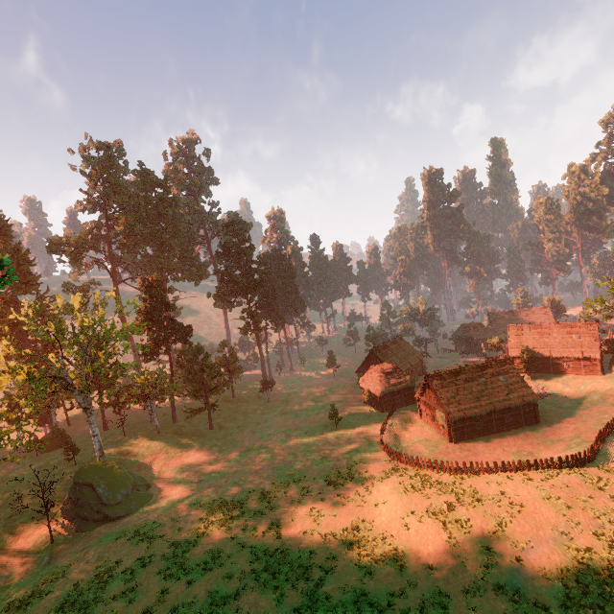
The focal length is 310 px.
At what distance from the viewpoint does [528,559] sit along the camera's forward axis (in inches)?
765

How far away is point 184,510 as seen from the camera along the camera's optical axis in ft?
102

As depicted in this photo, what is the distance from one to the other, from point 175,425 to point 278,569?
1300 inches

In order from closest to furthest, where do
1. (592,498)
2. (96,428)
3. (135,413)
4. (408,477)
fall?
(592,498) < (408,477) < (96,428) < (135,413)

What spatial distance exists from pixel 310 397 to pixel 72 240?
168ft

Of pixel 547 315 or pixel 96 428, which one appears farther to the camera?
pixel 547 315

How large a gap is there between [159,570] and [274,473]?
14.6 meters

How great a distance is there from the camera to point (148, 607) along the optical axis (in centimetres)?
2109

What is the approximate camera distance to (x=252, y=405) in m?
57.3

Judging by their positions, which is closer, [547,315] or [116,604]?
[116,604]

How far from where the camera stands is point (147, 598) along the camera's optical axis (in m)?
21.9

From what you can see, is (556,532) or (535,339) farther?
(535,339)

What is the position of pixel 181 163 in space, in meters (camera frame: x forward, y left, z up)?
(74.38, 30.33, 34.75)

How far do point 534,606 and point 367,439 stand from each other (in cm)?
2348

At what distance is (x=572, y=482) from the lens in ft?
80.2

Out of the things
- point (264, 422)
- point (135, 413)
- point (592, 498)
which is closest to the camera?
point (592, 498)

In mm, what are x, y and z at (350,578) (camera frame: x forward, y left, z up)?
(21219, -3017, -18732)

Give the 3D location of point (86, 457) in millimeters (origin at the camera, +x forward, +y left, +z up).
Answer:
(41781, 29965, -20434)

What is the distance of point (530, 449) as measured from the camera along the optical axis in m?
34.5

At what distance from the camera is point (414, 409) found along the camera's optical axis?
48.2 meters

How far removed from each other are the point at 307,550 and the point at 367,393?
3029 cm

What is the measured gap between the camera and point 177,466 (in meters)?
40.4

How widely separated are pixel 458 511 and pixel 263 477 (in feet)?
69.6
